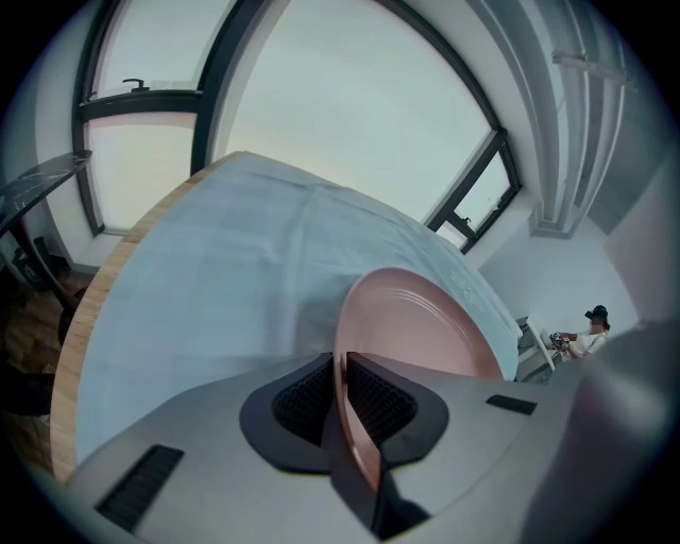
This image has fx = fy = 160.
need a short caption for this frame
Wrist view over a cloth-covered table by windows
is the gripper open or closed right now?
It's nearly closed, with its fingers pinching the rim of a pink dish.
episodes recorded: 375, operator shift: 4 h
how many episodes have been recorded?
375 episodes
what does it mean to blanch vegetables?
Boil briefly, then cool in ice water
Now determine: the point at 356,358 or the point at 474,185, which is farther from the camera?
point at 474,185
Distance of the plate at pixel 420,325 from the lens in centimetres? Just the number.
17.3
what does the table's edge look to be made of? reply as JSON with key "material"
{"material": "wood"}
